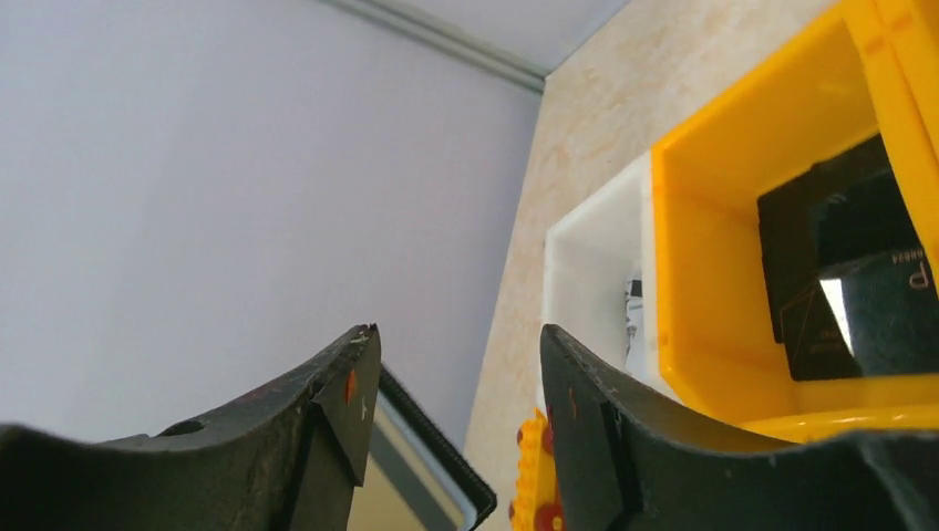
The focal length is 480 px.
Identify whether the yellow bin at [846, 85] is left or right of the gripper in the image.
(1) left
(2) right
2
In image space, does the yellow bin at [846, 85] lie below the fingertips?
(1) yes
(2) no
2
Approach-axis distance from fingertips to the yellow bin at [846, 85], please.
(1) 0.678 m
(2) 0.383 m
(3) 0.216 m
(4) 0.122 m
4
